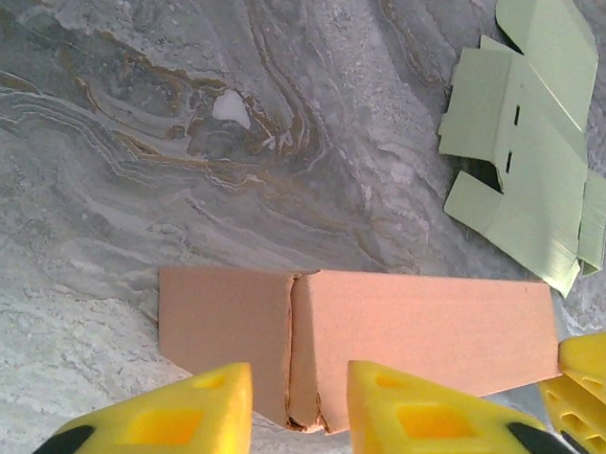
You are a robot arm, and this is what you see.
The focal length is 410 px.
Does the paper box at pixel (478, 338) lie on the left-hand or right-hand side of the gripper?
right

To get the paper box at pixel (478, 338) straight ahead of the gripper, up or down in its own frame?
down

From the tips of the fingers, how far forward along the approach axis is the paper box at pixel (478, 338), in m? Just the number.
0.05

